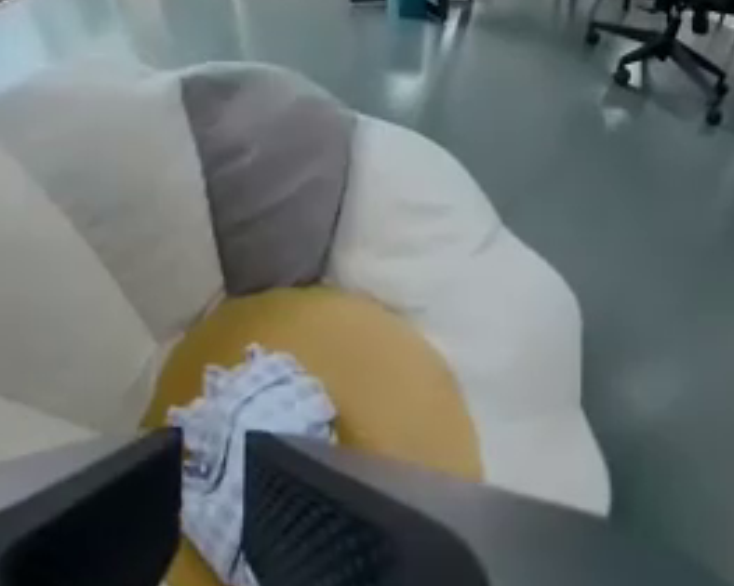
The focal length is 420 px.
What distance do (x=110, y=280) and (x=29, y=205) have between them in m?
0.117

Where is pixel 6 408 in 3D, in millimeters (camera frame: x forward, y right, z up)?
(274, -297, -113)

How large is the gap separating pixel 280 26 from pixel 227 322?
60.30 inches

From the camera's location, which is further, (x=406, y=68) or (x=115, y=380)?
(x=406, y=68)

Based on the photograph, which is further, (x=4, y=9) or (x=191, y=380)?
(x=4, y=9)

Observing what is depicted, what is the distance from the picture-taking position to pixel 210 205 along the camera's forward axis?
0.483m

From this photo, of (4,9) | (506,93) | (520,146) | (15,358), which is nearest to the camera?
(15,358)

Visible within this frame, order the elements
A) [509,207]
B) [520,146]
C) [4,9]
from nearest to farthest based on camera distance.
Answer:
[509,207], [520,146], [4,9]

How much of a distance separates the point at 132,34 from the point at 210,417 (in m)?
1.873

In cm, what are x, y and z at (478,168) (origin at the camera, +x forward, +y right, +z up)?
(102.3, 27.4, 28.6)

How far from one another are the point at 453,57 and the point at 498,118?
40.9 centimetres

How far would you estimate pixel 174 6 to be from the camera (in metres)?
1.678

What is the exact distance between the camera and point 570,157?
1.100 metres

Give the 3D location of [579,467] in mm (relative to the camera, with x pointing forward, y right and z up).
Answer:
(458, 233, -185)

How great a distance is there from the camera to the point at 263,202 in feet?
1.639

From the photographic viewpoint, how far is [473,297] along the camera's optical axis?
50.5cm

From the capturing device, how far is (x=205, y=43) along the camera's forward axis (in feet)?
4.571

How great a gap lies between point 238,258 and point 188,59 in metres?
1.204

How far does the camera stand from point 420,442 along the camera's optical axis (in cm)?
41.2

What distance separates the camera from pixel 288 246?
52.9 cm

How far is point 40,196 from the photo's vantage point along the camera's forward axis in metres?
0.314

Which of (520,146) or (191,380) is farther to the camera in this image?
(520,146)

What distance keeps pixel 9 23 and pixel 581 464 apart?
3.202 m
